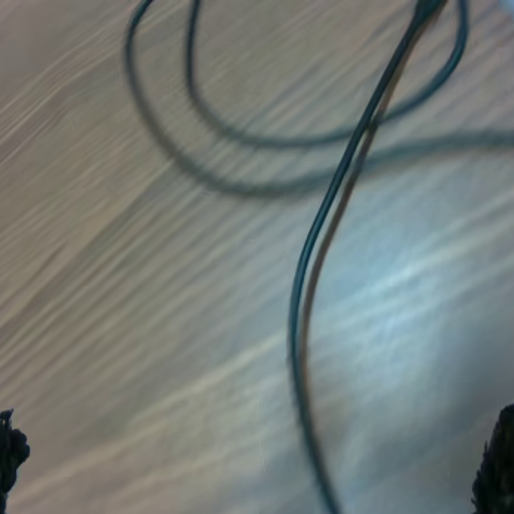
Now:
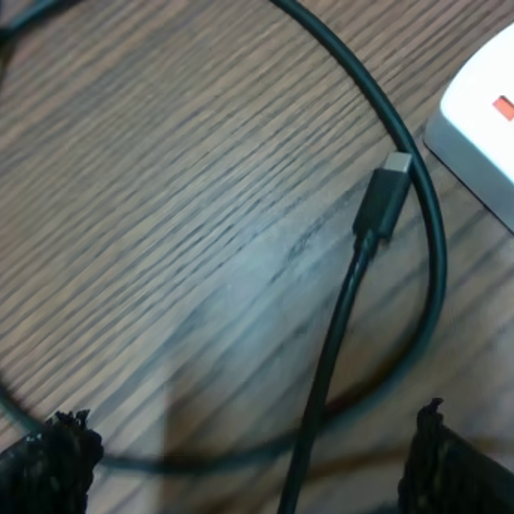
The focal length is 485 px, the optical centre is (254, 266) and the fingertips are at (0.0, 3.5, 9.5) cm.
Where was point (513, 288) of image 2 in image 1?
[507, 47]
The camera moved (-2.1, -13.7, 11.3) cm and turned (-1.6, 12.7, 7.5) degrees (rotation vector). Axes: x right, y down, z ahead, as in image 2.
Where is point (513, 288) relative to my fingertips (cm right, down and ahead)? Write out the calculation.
In image 1: (507, 47)
Lens distortion: small
Corrected for the turn = (507, 47) rotated by (1.6, -12.7, -7.5) degrees = (357, 26)
Shift in y = 26 - 288 = -262 px
Pixels from centre = 26 - 266 = -240 px
Depth = (focal length * move down - pixels from centre * move ahead) / shift = (485 * (-13.7) - (-240) * 11.3) / (-262) = (-6644.5 - (-2712)) / (-262) = -3932.5 / (-262) = 15.0 cm
Right of the camera = (x - centre x) * depth / focal length = (513 - 254) * 15.0 / 485 = 8.0 cm
Down from the camera = (y - centre y) * depth / focal length = (288 - 266) * 15.0 / 485 = 0.7 cm
From the fingertips = (right, down, depth) - fingertips = (8.0, 0.7, 15.0) - (0.0, 3.5, 9.5) = (8.0, -2.8, 5.5) cm
Would the fingertips close on that exact spot? no
